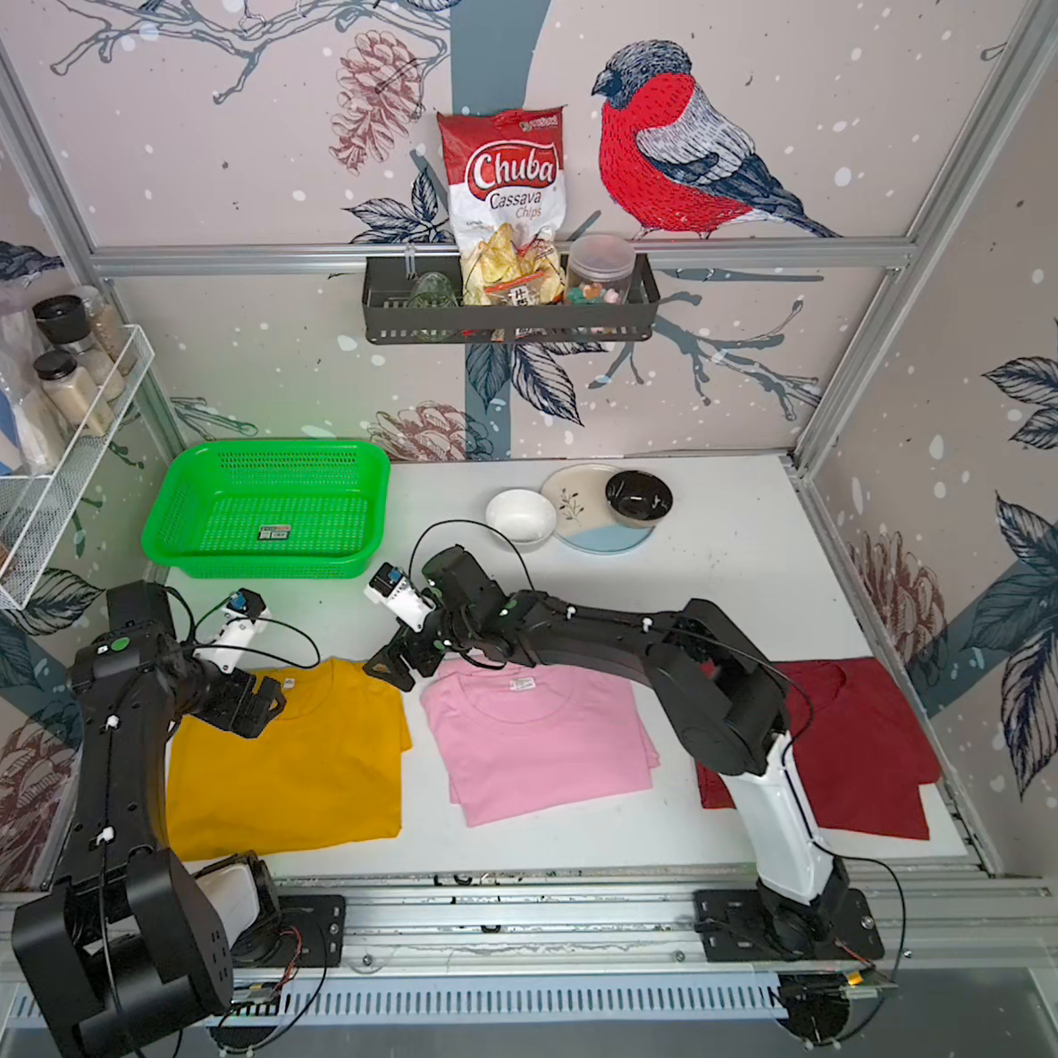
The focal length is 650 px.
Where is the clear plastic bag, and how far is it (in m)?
(8, 306), 0.718 m
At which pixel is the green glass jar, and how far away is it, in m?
(428, 287), 0.915 m
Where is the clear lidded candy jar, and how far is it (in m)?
(600, 264), 0.832 m
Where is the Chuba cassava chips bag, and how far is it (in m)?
(506, 168), 0.802 m
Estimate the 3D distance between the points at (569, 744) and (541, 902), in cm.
19.1
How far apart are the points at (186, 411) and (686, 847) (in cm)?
105.6
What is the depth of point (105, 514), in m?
1.03
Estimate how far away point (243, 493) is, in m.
1.18
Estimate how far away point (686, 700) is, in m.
0.54
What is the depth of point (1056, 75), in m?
0.74
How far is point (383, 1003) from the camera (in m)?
0.71
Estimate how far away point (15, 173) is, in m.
0.83
